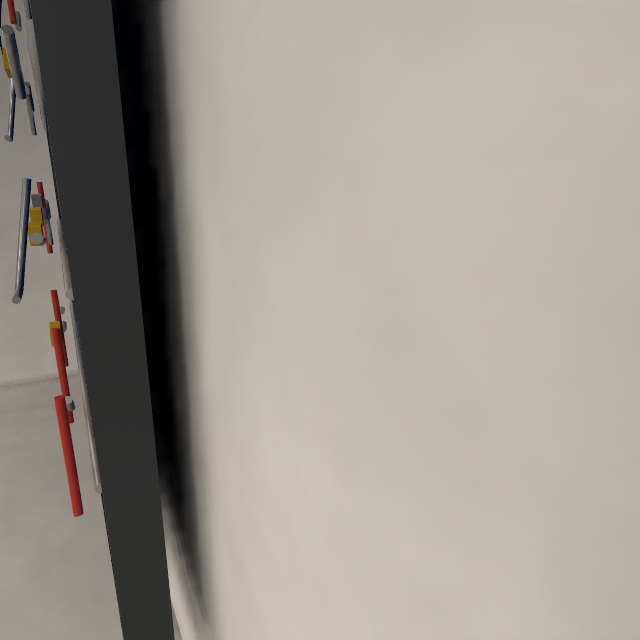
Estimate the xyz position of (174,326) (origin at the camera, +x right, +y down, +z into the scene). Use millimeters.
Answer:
(-293, 13, 877)

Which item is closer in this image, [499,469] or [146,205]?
[499,469]

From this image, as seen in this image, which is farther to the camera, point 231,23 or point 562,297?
point 231,23

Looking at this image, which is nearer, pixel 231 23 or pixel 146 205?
pixel 231 23

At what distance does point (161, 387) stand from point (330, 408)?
0.878m

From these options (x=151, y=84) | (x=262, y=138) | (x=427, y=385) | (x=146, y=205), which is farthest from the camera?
(x=146, y=205)

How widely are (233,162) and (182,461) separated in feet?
2.471

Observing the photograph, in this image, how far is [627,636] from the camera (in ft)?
0.569

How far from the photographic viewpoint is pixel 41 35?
53.2cm

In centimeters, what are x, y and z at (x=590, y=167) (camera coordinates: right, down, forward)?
(10.1, -5.7, 16.3)

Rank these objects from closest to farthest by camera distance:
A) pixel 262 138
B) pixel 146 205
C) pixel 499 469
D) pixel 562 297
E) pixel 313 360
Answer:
pixel 562 297 < pixel 499 469 < pixel 313 360 < pixel 262 138 < pixel 146 205

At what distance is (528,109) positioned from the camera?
18.1 centimetres

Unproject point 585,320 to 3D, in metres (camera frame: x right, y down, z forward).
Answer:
(0.105, 0.000, 0.172)

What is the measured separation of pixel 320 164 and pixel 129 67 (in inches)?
33.47

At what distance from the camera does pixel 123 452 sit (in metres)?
0.726

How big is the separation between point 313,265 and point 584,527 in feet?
0.805

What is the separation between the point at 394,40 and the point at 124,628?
3.349 ft

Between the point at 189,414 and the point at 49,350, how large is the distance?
2933mm

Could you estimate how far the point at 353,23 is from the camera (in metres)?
0.271

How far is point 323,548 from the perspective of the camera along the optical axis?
407mm

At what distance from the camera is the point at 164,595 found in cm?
84.4

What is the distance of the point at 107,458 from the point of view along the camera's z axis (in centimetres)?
71.5

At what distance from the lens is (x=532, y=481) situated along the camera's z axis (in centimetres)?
20.2
